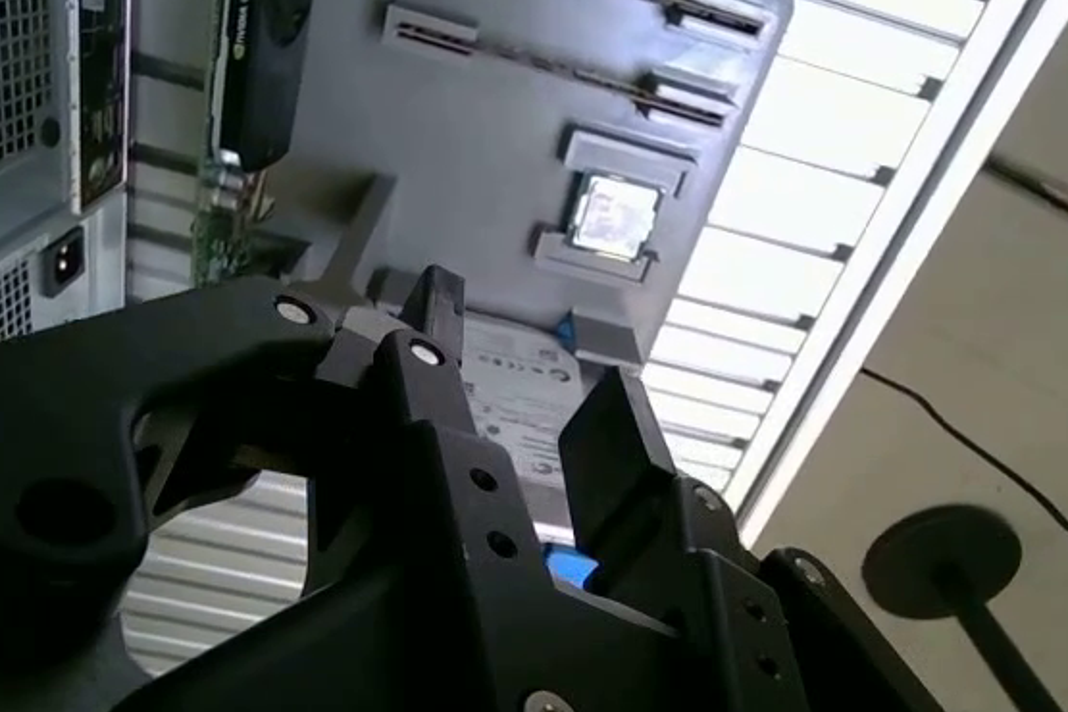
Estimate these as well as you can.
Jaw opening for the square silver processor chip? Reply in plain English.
That'd be about 3.7 cm.
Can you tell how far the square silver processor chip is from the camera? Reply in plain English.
Approximately 34.0 cm.
